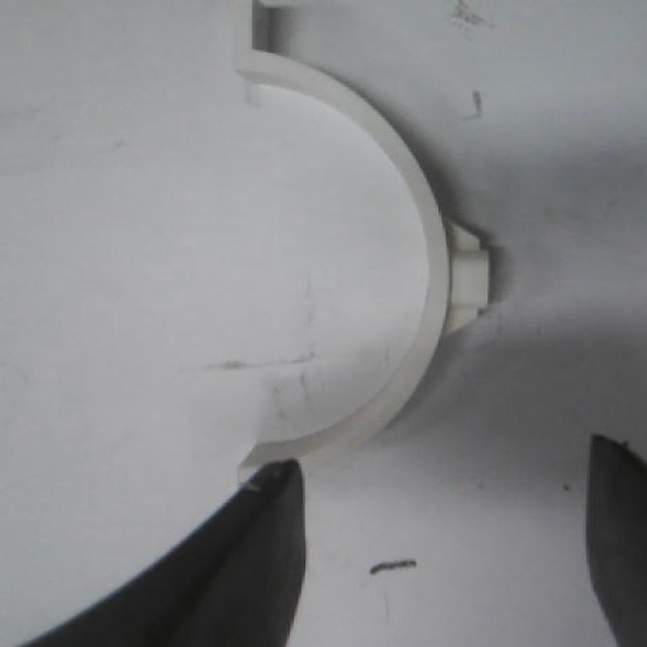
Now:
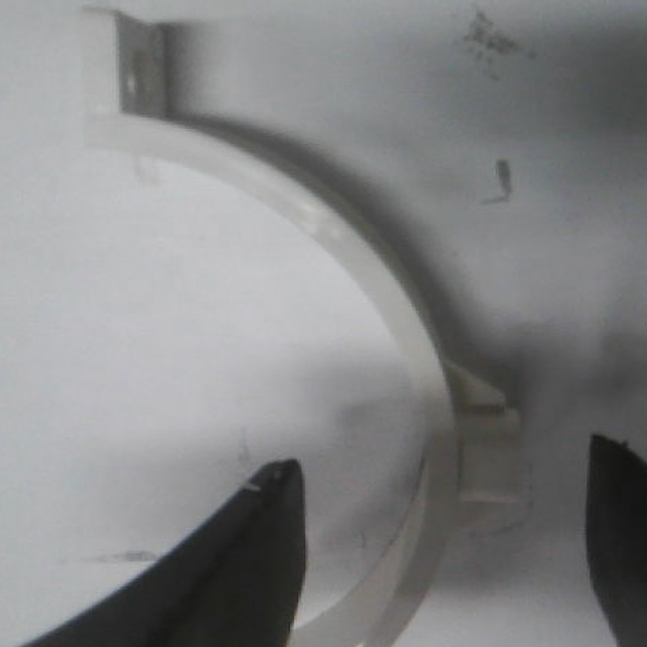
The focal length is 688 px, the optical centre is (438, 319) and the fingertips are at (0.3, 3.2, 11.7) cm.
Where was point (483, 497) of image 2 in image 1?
[466, 308]
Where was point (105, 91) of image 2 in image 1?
[244, 35]
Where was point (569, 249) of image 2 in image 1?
[519, 150]
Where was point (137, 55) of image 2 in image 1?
[258, 21]
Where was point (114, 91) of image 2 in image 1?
[249, 35]
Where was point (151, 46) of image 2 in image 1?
[263, 18]
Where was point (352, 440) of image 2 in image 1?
[383, 282]
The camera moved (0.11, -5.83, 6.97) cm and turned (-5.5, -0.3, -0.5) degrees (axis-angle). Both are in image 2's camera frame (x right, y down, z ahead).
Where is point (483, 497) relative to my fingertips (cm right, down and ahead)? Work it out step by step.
Same point in image 1: (466, 308)
Lens distortion: small
With the camera's turn undone = (466, 308) rotated by (5.5, 0.3, 0.5) degrees = (470, 242)
Parallax in y = 242 − 497 = -255 px
Pixels from centre = 242 − 319 = -77 px
Depth = (focal length × move down − pixels from centre × move ahead) ÷ parallax = (688 × (-5.83) − (-77) × 6.97) ÷ (-255) = (-4011.04 − (-536.69)) ÷ (-255) = -3474.35 ÷ (-255) = 13.6 cm
Right of the camera = (x − centre x) × depth ÷ focal length = (483 − 438) × 13.6 ÷ 688 = 0.9 cm
Down from the camera = (y − centre y) × depth ÷ focal length = (497 − 319) × 13.6 ÷ 688 = 3.5 cm
Offset = (right, down, depth) − fingertips = (0.9, 3.5, 13.6) − (0.3, 3.2, 11.7) = (0.6, 0.3, 1.9) cm
Would the fingertips close on that exact spot? no
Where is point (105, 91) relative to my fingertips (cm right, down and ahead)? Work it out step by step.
Same point in image 1: (244, 35)
Lens distortion: small
With the camera's turn undone = (244, 35) rotated by (5.5, 0.3, 0.5) degrees = (242, -47)
Parallax in y = -47 − 91 = -138 px
Pixels from centre = -47 − 319 = -366 px
Depth = (focal length × move down − pixels from centre × move ahead) ÷ parallax = (688 × (-5.83) − (-366) × 6.97) ÷ (-138) = (-4011.04 − (-2551.02)) ÷ (-138) = -1460.02 ÷ (-138) = 10.6 cm
Right of the camera = (x − centre x) × depth ÷ focal length = (105 − 438) × 10.6 ÷ 688 = -5.1 cm
Down from the camera = (y − centre y) × depth ÷ focal length = (91 − 319) × 10.6 ÷ 688 = -3.5 cm
Offset = (right, down, depth) − fingertips = (-5.1, -3.5, 10.6) − (0.3, 3.2, 11.7) = (-5.4, -6.7, -1.1) cm
Would the fingertips close on that exact spot? no
